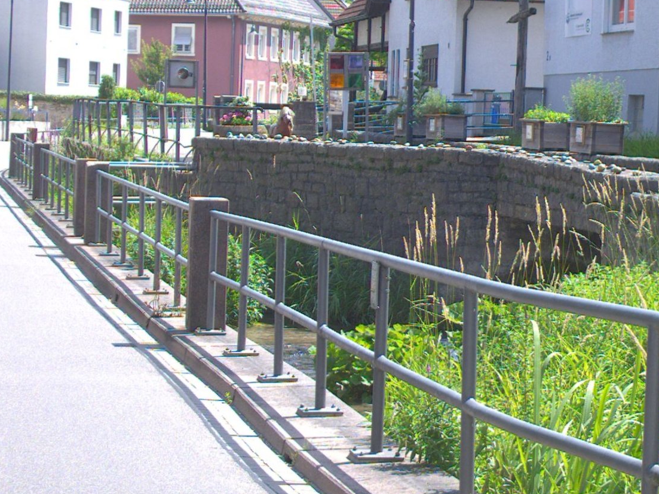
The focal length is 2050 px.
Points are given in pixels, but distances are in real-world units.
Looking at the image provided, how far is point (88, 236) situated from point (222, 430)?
17486 millimetres

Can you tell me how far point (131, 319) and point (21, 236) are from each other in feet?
37.7

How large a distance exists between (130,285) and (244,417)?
31.0 feet

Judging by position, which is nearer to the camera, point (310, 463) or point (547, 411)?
point (547, 411)

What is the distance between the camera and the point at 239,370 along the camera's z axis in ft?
47.1

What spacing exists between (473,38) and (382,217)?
29.9 metres

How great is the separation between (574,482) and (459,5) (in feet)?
157

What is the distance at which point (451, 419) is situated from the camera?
32.3 feet

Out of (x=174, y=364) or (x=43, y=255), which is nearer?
(x=174, y=364)

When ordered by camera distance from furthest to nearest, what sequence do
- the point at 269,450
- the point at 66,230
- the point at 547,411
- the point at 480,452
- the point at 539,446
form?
1. the point at 66,230
2. the point at 269,450
3. the point at 480,452
4. the point at 547,411
5. the point at 539,446

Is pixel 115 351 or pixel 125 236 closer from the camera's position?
pixel 115 351

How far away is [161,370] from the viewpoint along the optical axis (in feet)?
49.2

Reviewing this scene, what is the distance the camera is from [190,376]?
14.7 m

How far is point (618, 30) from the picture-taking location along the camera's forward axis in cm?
4371

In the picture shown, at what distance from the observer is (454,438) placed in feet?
32.1

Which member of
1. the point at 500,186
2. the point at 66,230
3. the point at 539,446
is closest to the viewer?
the point at 539,446

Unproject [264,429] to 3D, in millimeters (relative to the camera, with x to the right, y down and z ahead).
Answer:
(-382, 1065, 12044)

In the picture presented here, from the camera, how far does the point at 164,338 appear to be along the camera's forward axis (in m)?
17.7

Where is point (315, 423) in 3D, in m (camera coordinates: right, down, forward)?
(-0.08, 0.99, 11.62)

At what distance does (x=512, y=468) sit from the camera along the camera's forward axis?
9084 millimetres

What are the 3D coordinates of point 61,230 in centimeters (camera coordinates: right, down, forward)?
(-418, -26, 3223)

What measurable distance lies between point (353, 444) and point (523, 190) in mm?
12734

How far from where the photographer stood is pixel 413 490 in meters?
9.38
